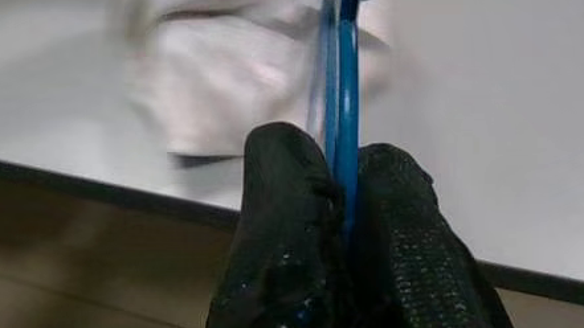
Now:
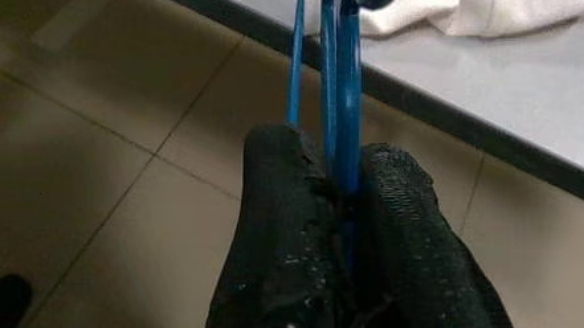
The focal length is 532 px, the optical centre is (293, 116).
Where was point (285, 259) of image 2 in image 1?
on the gripper
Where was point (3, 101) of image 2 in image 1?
[57, 319]
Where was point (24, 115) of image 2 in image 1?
out of view
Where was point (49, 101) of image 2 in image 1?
[101, 307]
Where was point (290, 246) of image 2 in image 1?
on the gripper
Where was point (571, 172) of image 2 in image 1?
out of view
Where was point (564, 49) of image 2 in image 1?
[563, 175]
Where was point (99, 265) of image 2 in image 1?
out of view
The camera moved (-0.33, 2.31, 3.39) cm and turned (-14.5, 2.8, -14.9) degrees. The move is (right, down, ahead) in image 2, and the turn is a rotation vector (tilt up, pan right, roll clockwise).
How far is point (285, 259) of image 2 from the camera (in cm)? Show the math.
In image 1: it moves with the camera, so can't triangulate
Depth ≈ 6.1 cm
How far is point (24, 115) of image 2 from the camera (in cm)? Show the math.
In image 1: out of view, so can't triangulate
Depth ≈ 94.4 cm
